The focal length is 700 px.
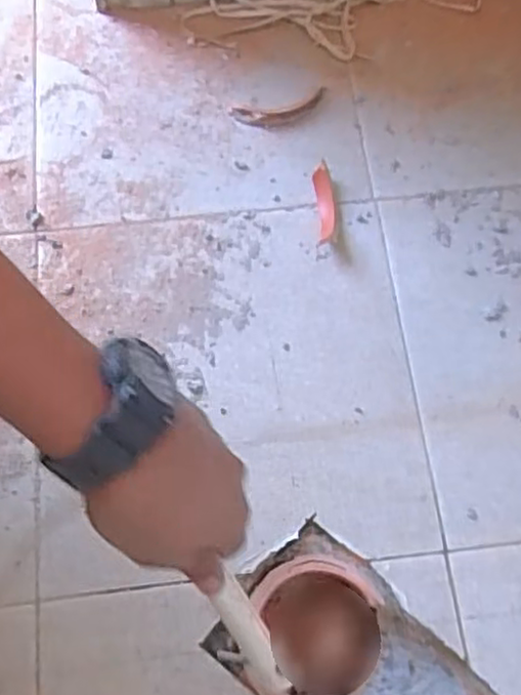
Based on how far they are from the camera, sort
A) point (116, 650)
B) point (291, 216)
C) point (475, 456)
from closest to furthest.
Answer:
point (116, 650) < point (475, 456) < point (291, 216)

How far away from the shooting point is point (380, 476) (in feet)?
1.79

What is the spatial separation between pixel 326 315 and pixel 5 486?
29.0 centimetres

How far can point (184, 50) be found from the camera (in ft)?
2.25

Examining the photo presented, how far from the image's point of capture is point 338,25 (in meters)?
0.71

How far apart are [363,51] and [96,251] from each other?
0.34 meters

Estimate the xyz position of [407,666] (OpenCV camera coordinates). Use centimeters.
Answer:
(11.6, 25.0, 56.3)

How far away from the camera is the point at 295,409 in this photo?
1.838 ft

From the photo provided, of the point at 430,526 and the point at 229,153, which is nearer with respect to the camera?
the point at 430,526

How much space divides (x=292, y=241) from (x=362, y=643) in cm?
33.8

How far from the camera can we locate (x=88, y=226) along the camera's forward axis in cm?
61.1

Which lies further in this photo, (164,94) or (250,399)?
(164,94)

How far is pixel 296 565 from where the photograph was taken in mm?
535

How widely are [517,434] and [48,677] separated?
0.39 m

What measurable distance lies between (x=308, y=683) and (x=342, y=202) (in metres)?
0.40

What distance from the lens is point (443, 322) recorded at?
59.3 centimetres

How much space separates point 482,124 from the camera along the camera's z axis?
0.66 m

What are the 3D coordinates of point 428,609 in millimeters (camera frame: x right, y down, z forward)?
(123, 190, 521)

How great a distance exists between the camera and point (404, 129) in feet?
2.16

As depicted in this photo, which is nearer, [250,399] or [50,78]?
[250,399]

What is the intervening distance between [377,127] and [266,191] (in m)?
0.13

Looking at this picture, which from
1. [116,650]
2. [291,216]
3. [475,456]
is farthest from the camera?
[291,216]

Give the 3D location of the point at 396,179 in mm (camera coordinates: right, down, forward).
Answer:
(125, -155, 637)
